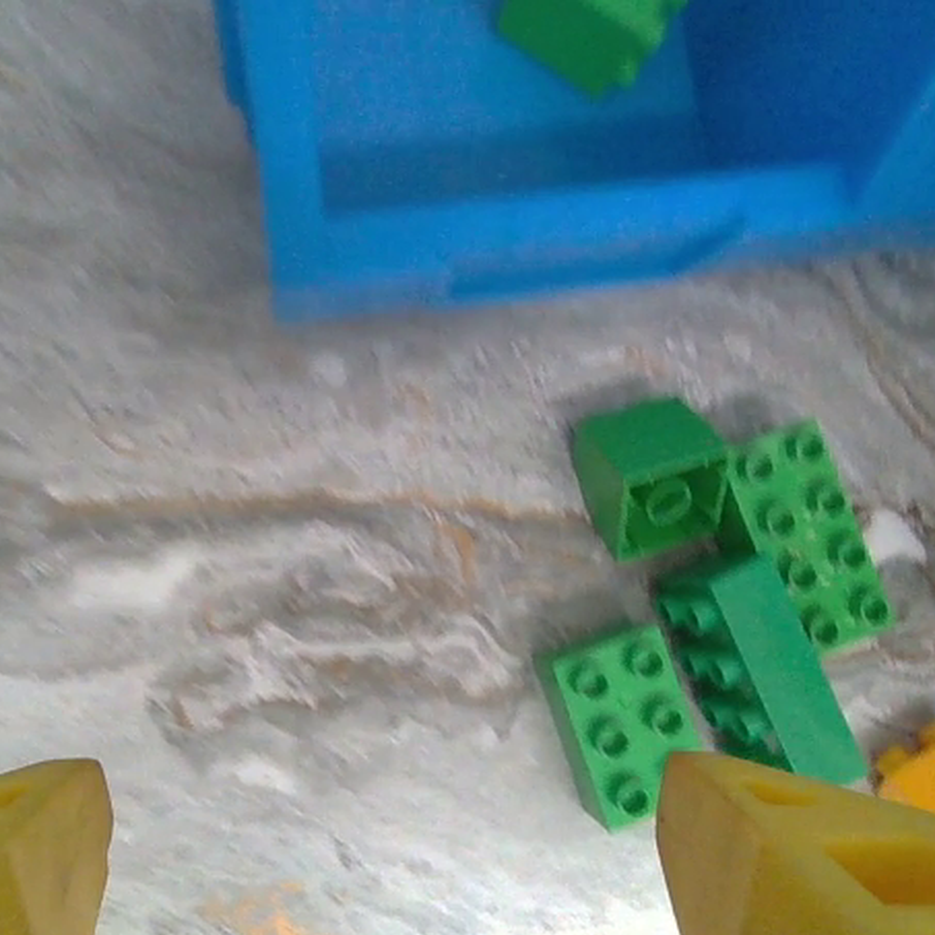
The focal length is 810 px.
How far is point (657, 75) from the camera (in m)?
0.245
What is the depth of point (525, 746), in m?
0.233
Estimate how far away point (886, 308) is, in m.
0.253
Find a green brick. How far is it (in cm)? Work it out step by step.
Location: (787, 510)
Edge pixels: (751, 443), (836, 649)
Size in pixels = √((836 - 751)² + (649 - 443)²) = 223 px
Actual size ≈ 6.1 cm
Depth = focal length · actual size / size in pixels = 810 · 6.1 / 223 = 22.2 cm
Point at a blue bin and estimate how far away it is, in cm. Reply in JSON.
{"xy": [438, 174], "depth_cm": 23.8}
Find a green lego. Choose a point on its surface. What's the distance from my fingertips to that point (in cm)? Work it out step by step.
Where the fingertips would meet: pixel (380, 801), depth ≈ 9.3 cm
Green lego: pixel (614, 692), depth ≈ 21.7 cm
Forward = object depth - fingertip depth = 21.7 - 9.3 = 12.4 cm
Right of the fingertips ≈ 6.4 cm
Down from the fingertips ≈ 1.8 cm
Straight-line distance = √(forward² + right² + down²) = √(12.4² + 6.4² + 1.8²) = 14.1 cm
